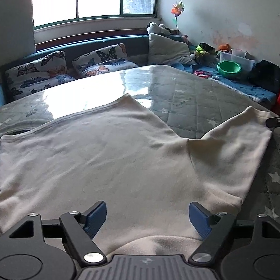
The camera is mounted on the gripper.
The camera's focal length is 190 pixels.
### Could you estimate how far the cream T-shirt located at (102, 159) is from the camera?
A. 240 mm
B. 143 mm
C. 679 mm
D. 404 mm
A

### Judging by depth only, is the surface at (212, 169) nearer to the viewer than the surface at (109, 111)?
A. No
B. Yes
B

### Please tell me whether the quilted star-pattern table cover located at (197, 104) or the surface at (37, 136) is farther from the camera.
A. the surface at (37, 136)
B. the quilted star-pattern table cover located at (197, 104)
B

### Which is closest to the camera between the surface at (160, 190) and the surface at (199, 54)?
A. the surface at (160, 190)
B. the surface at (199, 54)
A

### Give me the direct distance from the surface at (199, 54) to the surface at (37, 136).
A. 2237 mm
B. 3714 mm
A

